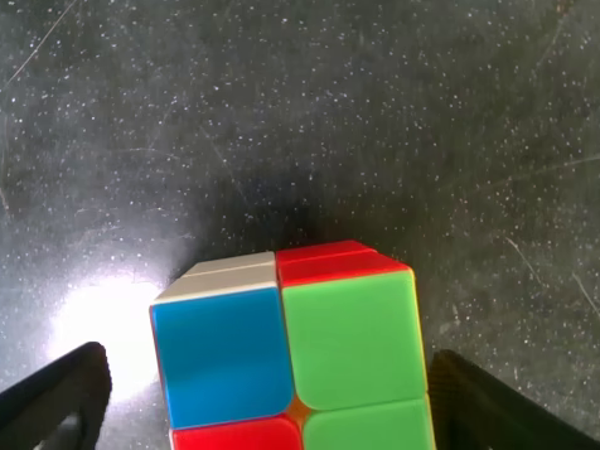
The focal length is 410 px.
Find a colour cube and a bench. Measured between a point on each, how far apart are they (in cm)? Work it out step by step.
Colour cube: at (290, 337), depth ≈ 7.6 cm
Bench: at (245, 122), depth ≈ 12.4 cm
Gap across the image ≈ 5.3 cm
Depth gap = 12.4 − 7.6 = 4.8 cm
Total distance = √(gap across the image² + depth gap²) = √(5.3² + 4.8²) = 7.2 cm
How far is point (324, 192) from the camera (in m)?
0.124
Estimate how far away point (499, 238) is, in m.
0.124
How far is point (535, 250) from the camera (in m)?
0.124
